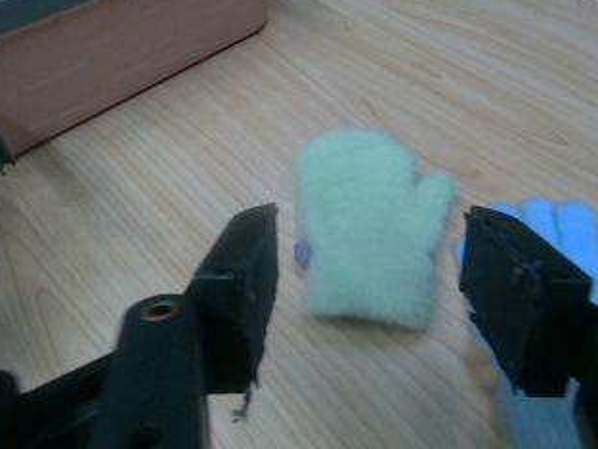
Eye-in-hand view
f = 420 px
the green mitten width (real) ... 72 millimetres
line length the blue glove seen at (579, 232) to the pink bin seen at (100, 48) ... 298 millimetres
distance camera to the pink bin ... 257 millimetres
